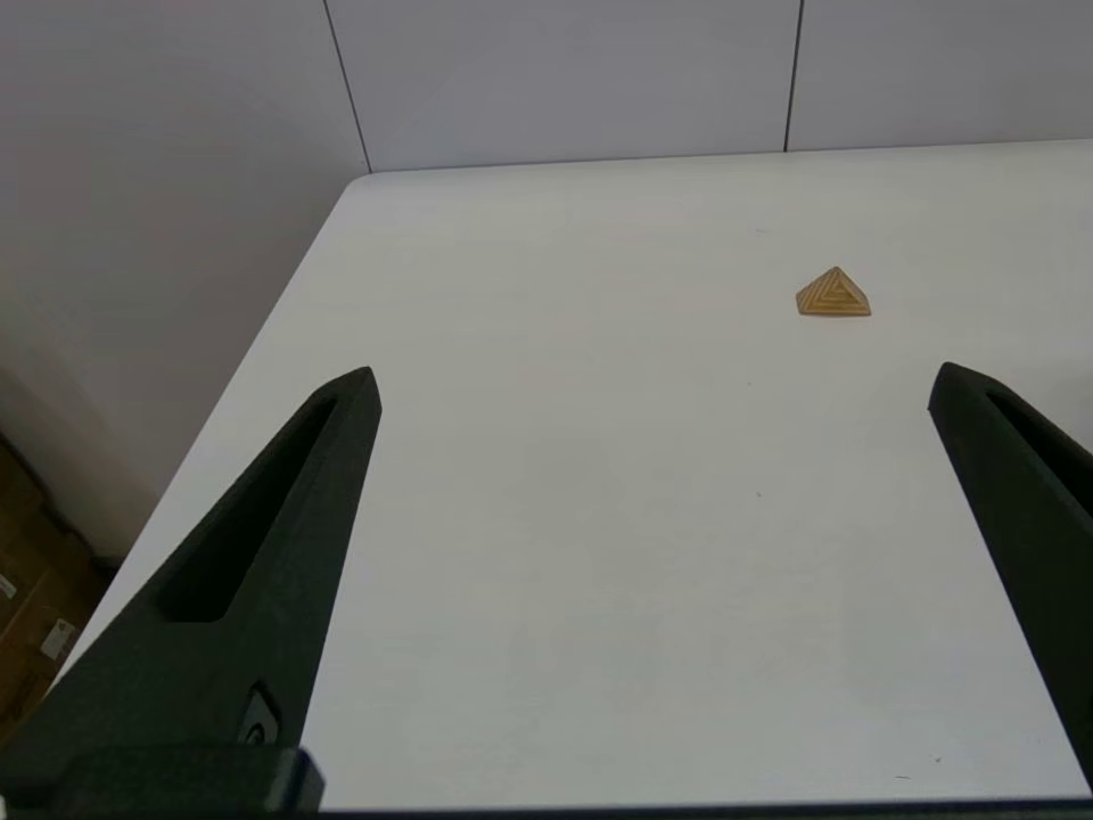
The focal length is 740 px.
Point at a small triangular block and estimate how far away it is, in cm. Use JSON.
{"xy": [831, 297], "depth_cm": 49.5}
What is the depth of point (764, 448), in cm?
40.4
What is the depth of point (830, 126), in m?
0.683
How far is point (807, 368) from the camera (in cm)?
45.5
